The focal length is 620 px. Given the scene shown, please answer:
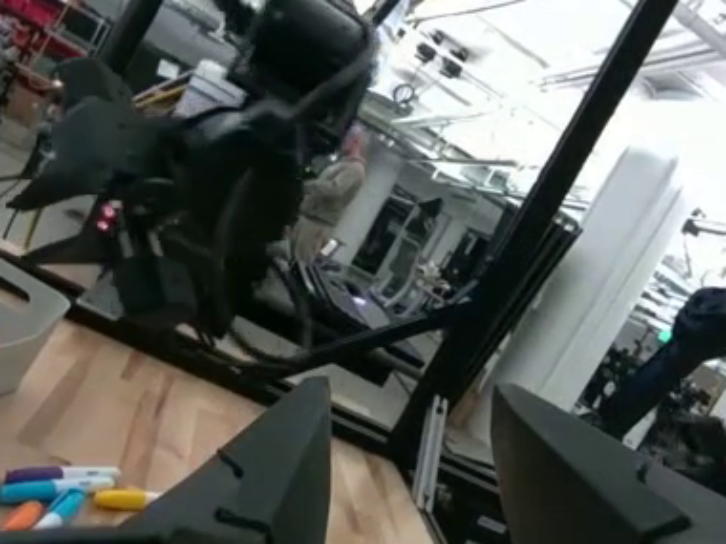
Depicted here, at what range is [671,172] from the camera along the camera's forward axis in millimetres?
4026

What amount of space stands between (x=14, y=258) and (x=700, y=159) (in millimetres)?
4479

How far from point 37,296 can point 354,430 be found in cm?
46.4

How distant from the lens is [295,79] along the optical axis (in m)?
0.381

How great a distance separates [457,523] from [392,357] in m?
0.323

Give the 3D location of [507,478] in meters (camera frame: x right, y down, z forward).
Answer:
(0.022, 0.032, 0.094)

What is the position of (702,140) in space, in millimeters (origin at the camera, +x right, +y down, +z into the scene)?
(2322, -899, 4249)

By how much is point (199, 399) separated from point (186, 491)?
714mm

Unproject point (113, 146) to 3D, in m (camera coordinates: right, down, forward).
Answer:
(-0.146, -0.073, 0.364)

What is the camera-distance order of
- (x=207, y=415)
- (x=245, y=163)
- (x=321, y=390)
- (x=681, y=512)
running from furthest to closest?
(x=207, y=415), (x=245, y=163), (x=321, y=390), (x=681, y=512)

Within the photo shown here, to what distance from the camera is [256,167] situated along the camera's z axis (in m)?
0.344

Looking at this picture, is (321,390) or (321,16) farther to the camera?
(321,16)

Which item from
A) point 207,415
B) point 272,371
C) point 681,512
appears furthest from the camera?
point 272,371

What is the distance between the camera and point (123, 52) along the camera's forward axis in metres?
1.084

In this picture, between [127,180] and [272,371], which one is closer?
[127,180]

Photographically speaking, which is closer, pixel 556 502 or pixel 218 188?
pixel 556 502

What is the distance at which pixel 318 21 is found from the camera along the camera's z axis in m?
0.370

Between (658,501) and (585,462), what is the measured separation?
0.011 metres

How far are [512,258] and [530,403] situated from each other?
2.485 feet

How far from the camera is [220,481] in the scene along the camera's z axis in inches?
2.66

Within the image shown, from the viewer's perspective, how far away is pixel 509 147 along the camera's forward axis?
17.163ft

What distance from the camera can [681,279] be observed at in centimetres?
510.2

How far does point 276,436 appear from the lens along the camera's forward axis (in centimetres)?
8.0
